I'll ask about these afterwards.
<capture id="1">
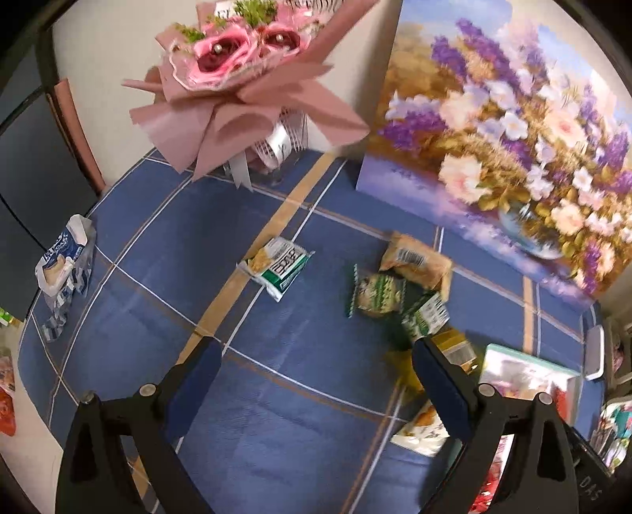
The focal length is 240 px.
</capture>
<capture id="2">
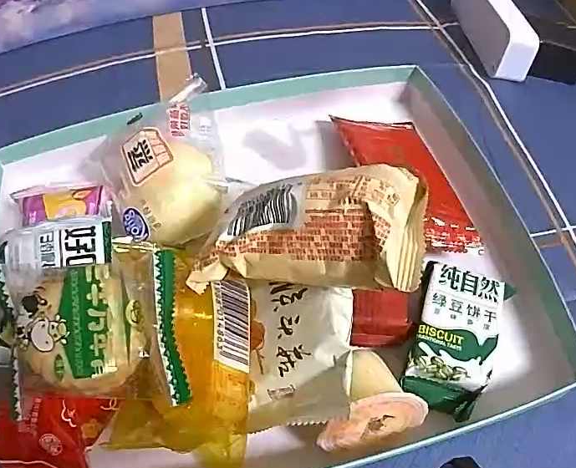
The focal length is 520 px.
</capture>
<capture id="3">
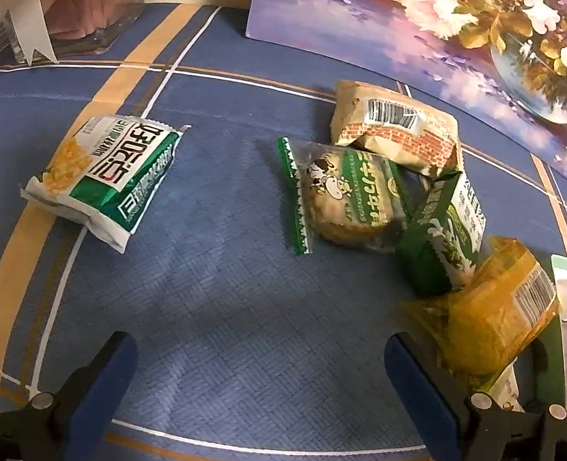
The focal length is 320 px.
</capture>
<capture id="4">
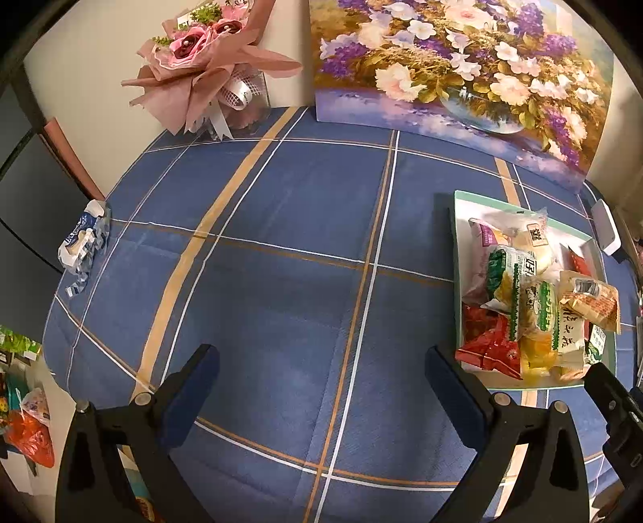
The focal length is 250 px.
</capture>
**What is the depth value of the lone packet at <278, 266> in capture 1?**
27.0 centimeters.

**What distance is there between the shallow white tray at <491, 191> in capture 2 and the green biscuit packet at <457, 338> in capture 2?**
10.2 centimeters.

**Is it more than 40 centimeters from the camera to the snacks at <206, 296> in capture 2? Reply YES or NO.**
NO.

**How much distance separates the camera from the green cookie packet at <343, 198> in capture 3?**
14.9 centimeters.

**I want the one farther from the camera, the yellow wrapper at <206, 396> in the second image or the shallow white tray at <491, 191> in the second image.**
The shallow white tray.

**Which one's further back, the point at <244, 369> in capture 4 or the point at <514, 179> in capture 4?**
The point at <514, 179> in capture 4.

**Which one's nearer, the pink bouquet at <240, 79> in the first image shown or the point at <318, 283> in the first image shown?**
The pink bouquet at <240, 79> in the first image shown.

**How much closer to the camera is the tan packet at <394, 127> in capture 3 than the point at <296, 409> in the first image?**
4.3 centimeters.

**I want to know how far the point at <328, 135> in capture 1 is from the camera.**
22.4 centimeters.

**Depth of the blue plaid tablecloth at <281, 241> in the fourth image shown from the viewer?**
28.7 centimeters.

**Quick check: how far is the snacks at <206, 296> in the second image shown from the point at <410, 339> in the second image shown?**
10.3 centimeters.

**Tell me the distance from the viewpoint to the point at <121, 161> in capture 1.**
59.2 centimeters.

